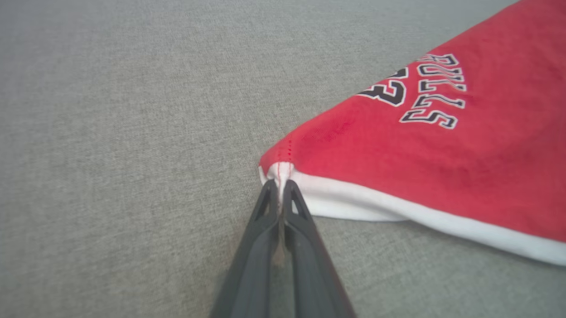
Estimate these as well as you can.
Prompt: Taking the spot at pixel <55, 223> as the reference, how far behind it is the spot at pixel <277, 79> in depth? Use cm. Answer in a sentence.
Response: Behind the spot at pixel <55, 223>, at a greater camera distance, sits the spot at pixel <277, 79>, by 6.2 centimetres.

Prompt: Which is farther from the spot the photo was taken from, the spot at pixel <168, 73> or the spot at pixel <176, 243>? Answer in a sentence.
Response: Between the spot at pixel <168, 73> and the spot at pixel <176, 243>, the one lying at greater depth is the spot at pixel <168, 73>.

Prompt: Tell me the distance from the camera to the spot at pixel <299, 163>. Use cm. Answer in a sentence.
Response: Looking through the camera, the spot at pixel <299, 163> is about 10.8 centimetres away.

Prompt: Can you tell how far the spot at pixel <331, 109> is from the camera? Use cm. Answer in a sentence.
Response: Seen from the camera, the spot at pixel <331, 109> lies at a depth of 12.1 centimetres.

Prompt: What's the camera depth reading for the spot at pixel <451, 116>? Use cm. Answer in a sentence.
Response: The camera is separated from the spot at pixel <451, 116> by 11.5 centimetres.

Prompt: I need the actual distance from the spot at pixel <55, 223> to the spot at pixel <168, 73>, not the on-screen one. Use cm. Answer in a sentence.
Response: Going straight from the spot at pixel <55, 223> to the spot at pixel <168, 73> covers 9.6 centimetres.

